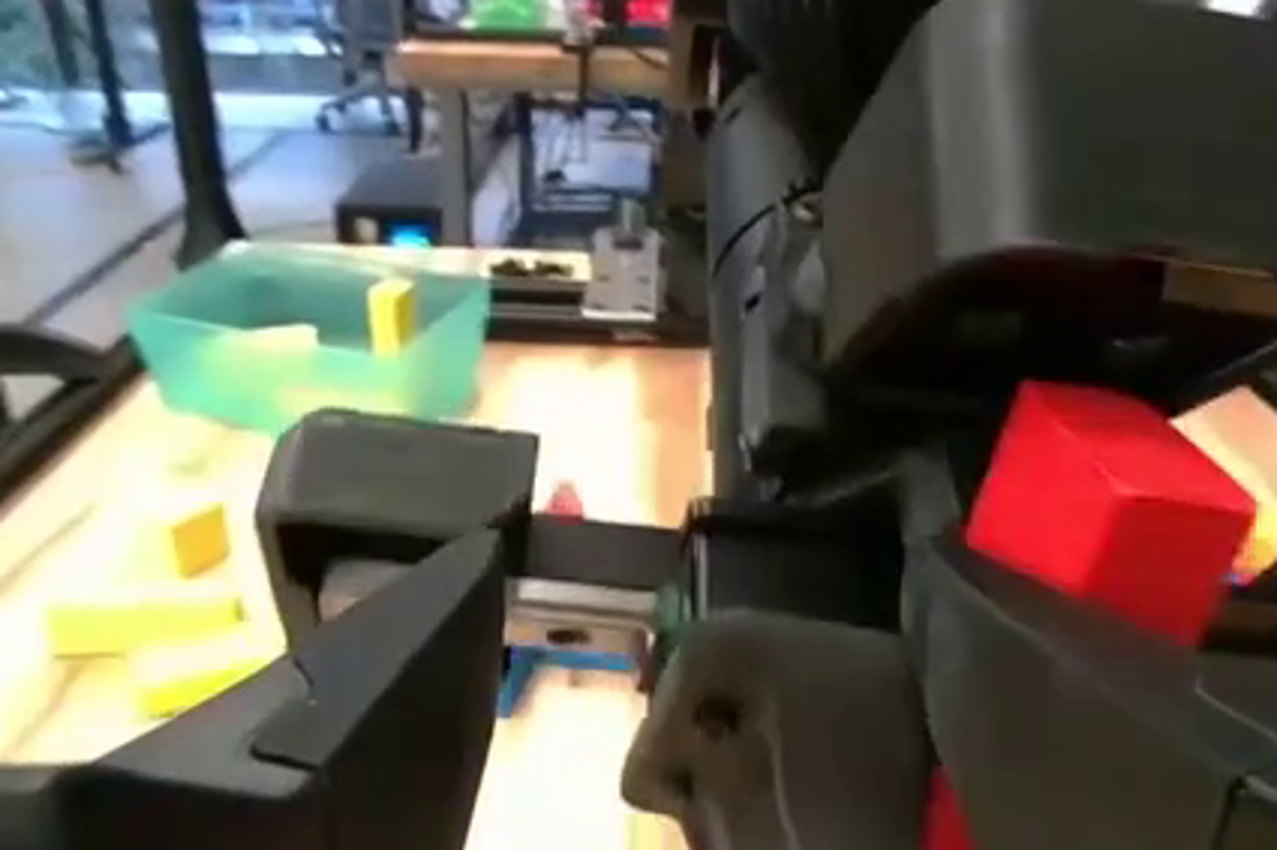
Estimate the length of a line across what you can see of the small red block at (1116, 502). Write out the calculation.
Physical size ≈ 2.5 cm
Edges: (996, 450), (1235, 555)
Size in pixels = √((1235 − 996)² + (555 − 450)²) = 261 px
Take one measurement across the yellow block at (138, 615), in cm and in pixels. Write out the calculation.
Physical size ≈ 7.7 cm
Edges: (50, 632), (239, 596)
Size in pixels = √((239 − 50)² + (632 − 596)²) = 192 px
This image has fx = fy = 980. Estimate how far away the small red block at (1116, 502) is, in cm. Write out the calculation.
Distance = focal length × physical size / size in pixels = 980 × 2.5 / 261 = 9.4 cm
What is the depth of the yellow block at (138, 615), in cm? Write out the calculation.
Distance = focal length × physical size / size in pixels = 980 × 7.7 / 192 = 39.3 cm
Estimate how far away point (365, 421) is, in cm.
12.5
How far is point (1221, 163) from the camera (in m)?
0.10
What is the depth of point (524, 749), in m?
0.36
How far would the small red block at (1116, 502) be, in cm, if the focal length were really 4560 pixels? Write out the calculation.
Distance = focal length × physical size / size in pixels = 4560 × 2.5 / 261 = 43.7 cm
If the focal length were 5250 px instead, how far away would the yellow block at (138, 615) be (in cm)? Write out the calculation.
Distance = focal length × physical size / size in pixels = 5250 × 7.7 / 192 = 210.5 cm
